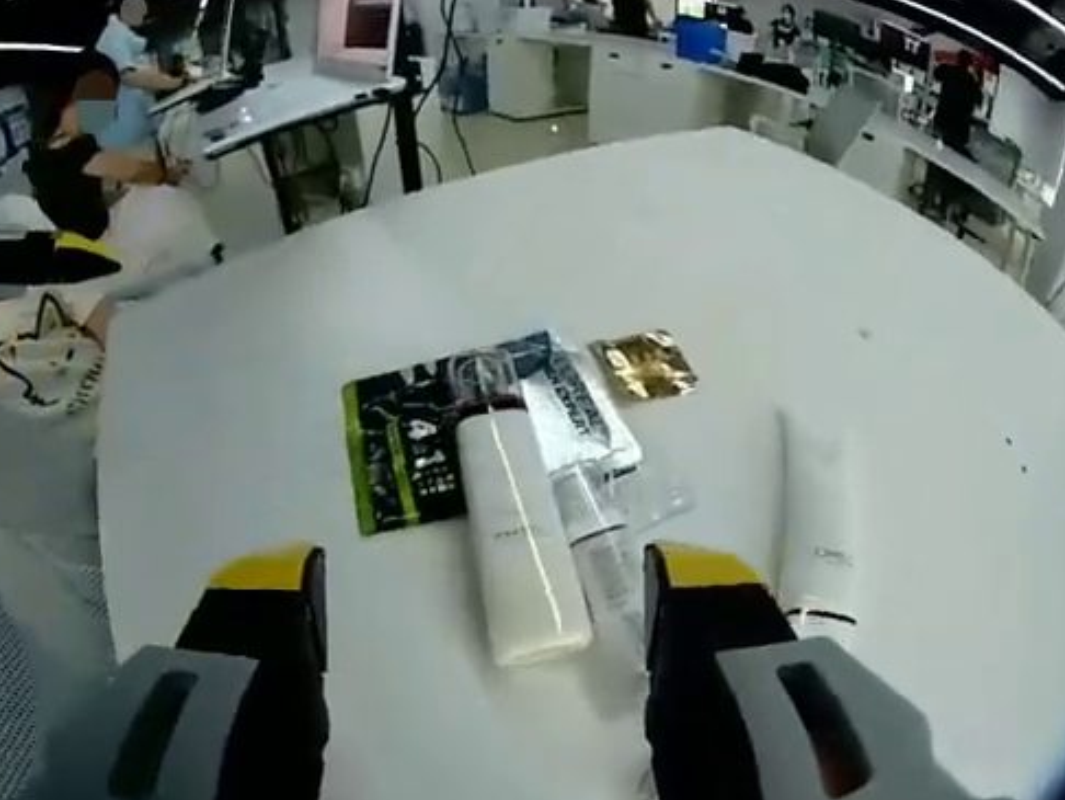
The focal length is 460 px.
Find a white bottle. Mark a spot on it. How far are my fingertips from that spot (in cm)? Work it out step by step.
Where the fingertips would meet: at (522, 535), depth: about 12.8 cm
White bottle: at (537, 612), depth: about 15.5 cm
Forward = object depth - fingertip depth = 15.5 - 12.8 = 2.7 cm
Right of the fingertips: about 0.9 cm
Down from the fingertips: about 4.6 cm
Distance = sqrt(forward^2 + right^2 + down^2) = sqrt(2.7^2 + 0.9^2 + 4.6^2) = 5.4 cm
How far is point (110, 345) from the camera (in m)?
0.360
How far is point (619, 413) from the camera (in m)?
0.278
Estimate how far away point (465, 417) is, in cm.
23.8
